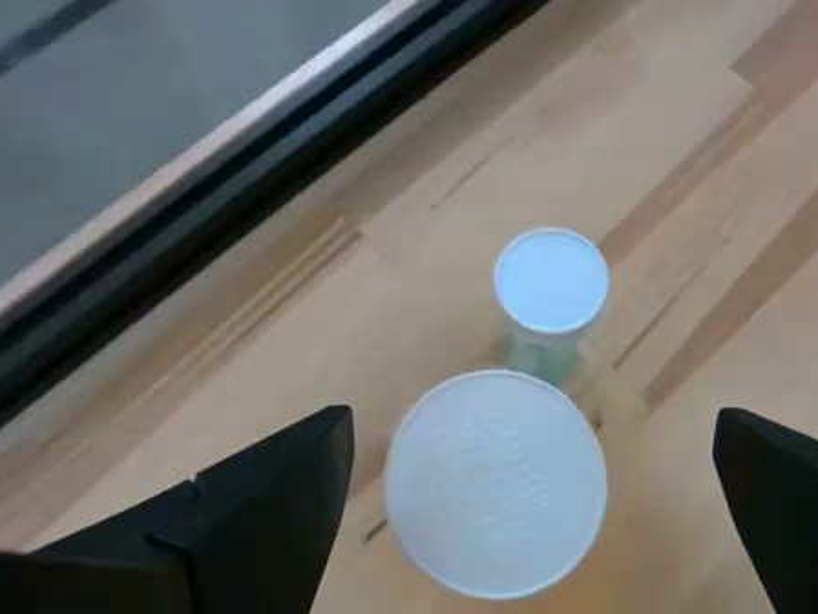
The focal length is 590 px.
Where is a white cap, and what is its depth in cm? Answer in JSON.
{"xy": [495, 455], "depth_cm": 11.7}
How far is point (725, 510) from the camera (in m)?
0.181
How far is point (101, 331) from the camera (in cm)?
20.3
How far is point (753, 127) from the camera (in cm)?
22.2
